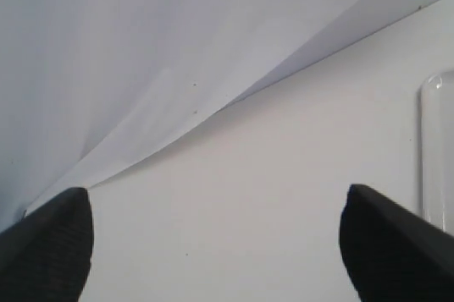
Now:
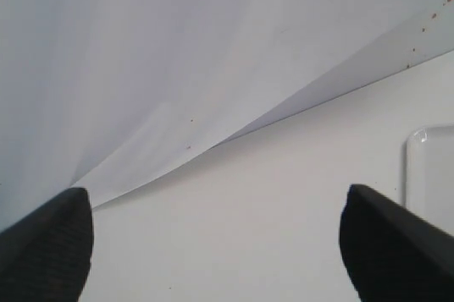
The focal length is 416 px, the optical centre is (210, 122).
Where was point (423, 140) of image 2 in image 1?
[438, 85]
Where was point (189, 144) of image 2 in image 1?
[194, 109]
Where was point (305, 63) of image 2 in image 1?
[309, 13]
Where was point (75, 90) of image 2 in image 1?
[72, 63]
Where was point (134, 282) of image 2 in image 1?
[151, 250]
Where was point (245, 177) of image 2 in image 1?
[254, 138]
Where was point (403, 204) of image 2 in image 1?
[420, 154]
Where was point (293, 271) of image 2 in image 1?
[308, 231]
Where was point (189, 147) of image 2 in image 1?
[194, 112]
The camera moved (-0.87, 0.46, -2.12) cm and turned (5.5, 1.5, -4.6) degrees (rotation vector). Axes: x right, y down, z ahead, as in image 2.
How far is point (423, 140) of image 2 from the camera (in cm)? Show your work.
Match in image 1: (438, 85)
Lens distortion: small
Corrected for the turn = (438, 85) rotated by (-5.5, -1.5, 4.6) degrees = (424, 143)
Parallax in y = 143 - 140 = 3 px, too small to triangulate
Estimated depth: about 55.1 cm
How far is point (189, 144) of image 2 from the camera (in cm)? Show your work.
Match in image 1: (194, 109)
Lens distortion: small
Corrected for the turn = (194, 109) rotated by (-5.5, -1.5, 4.6) degrees = (183, 147)
Parallax in x = 183 - 189 = -6 px, too small to triangulate
Estimated depth: about 68.3 cm
